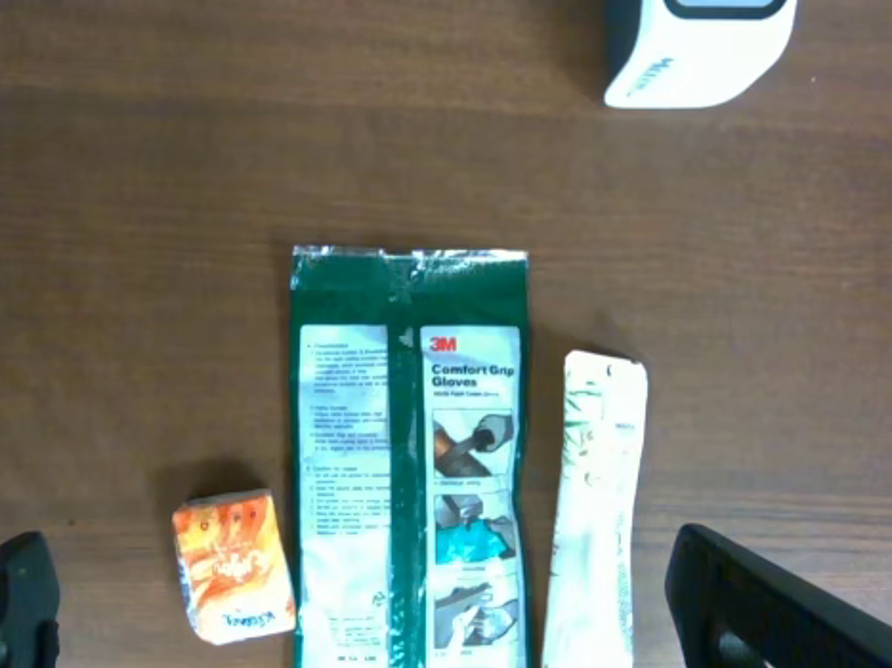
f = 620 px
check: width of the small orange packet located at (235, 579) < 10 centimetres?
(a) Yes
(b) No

a

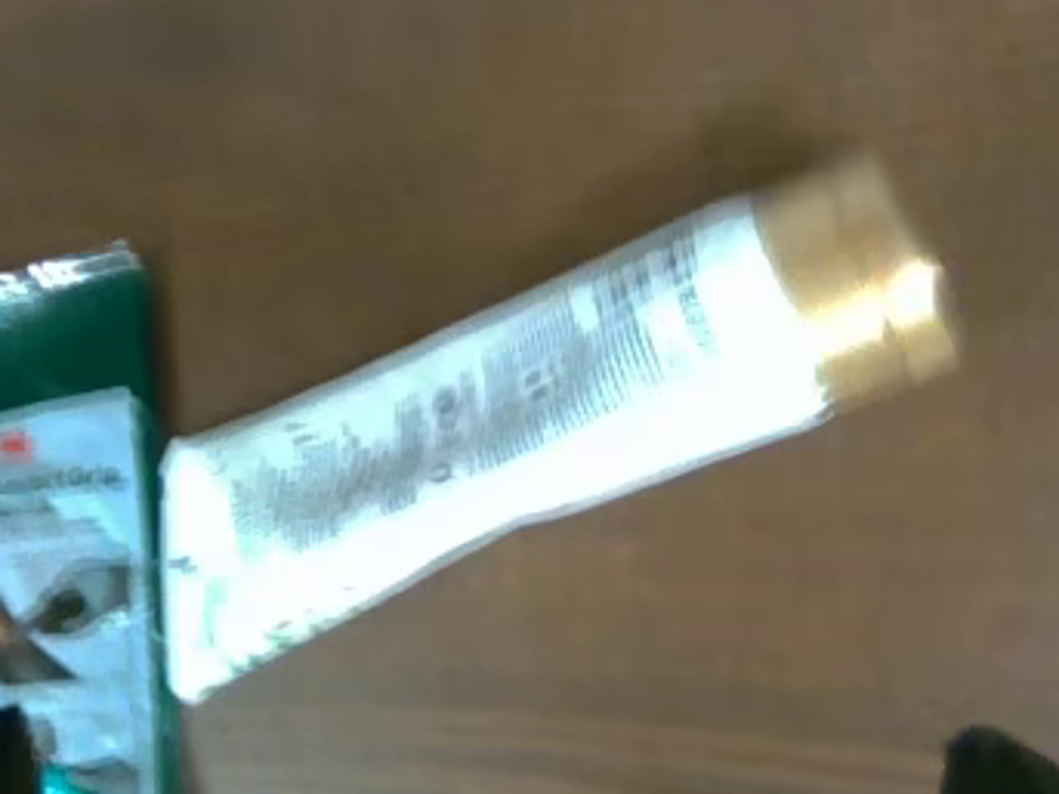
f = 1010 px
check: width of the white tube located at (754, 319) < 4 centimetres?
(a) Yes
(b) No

b

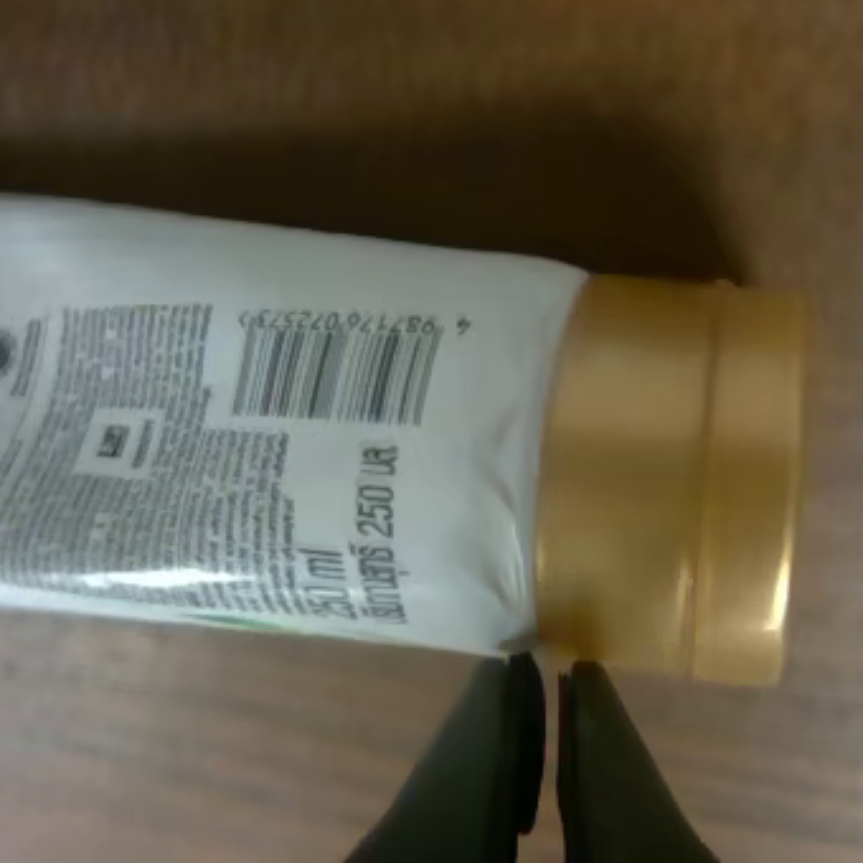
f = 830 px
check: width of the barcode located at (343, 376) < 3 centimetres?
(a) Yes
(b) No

a

